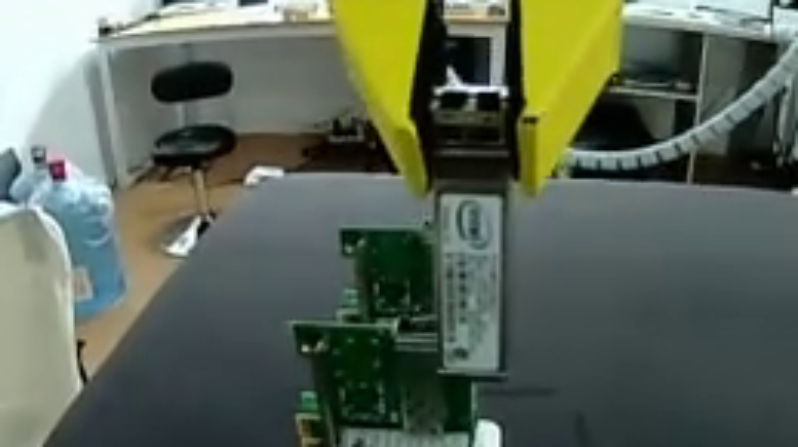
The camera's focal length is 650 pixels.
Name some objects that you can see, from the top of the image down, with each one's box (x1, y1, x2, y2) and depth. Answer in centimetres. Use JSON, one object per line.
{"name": "black stool", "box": [151, 62, 237, 259], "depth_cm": 197.3}
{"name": "blue water bottle", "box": [34, 157, 126, 321], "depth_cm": 166.2}

